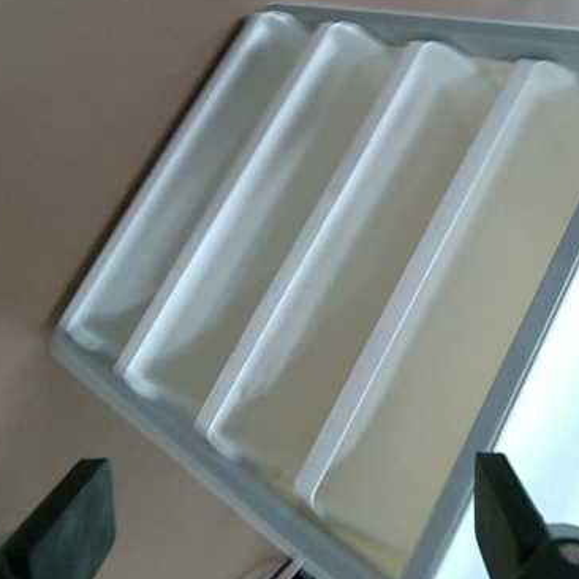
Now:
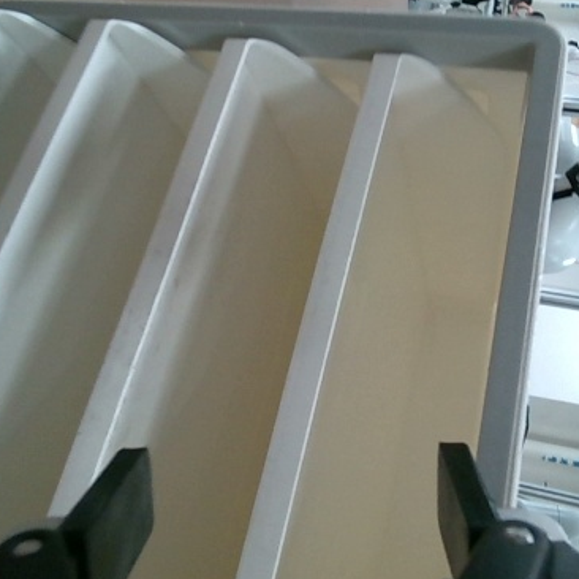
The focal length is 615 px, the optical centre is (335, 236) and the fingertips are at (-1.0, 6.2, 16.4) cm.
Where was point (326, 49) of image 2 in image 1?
[486, 52]
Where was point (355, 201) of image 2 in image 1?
[472, 173]
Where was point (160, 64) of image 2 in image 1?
[367, 54]
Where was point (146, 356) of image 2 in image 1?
[315, 262]
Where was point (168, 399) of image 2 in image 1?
[325, 295]
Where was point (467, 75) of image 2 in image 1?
out of view
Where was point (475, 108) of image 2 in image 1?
out of view
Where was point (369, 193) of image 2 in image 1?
[487, 170]
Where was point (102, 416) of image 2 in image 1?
[276, 295]
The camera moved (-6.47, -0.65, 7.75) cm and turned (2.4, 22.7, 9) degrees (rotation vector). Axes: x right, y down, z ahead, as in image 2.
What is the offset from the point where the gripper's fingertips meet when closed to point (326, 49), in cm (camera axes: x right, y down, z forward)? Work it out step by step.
Match in image 1: (486, 52)
Lens distortion: small
Corrected for the turn = (486, 52) rotated by (-2.4, -22.7, -9) degrees = (211, 80)
Parallax in x = 211 − 326 = -115 px
Pixels from centre = 211 − 335 = -124 px
Depth = (focal length × move right − pixels from centre × move ahead) / parallax = (615 × (-6.47) − (-124) × 7.75) / (-115) = (-3979.05 − (-961)) / (-115) = -3018.05 / (-115) = 26.2 cm
Right of the camera = (x − centre x) × depth / focal length = (326 − 335) × 26.2 / 615 = -0.4 cm
Down from the camera = (y − centre y) × depth / focal length = (49 − 236) × 26.2 / 615 = -8.0 cm
From the fingertips = (right, down, depth) − fingertips = (-0.4, -8.0, 26.2) − (-1.0, 6.2, 16.4) = (0.6, -14.2, 9.8) cm
Between the fingers? no
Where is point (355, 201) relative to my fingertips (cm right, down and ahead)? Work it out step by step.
Match in image 1: (472, 173)
Lens distortion: small
Corrected for the turn = (472, 173) rotated by (-2.4, -22.7, -9) degrees = (216, 198)
Parallax in x = 216 − 355 = -139 px
Pixels from centre = 216 − 335 = -119 px
Depth = (focal length × move right − pixels from centre × move ahead) / parallax = (615 × (-6.47) − (-119) × 7.75) / (-139) = (-3979.05 − (-922.25)) / (-139) = -3056.8 / (-139) = 22.0 cm
Right of the camera = (x − centre x) × depth / focal length = (355 − 335) × 22.0 / 615 = 0.7 cm
Down from the camera = (y − centre y) × depth / focal length = (201 − 236) × 22.0 / 615 = -1.3 cm
From the fingertips = (right, down, depth) − fingertips = (0.7, -1.3, 22.0) − (-1.0, 6.2, 16.4) = (1.7, -7.5, 5.6) cm
Between the fingers? no
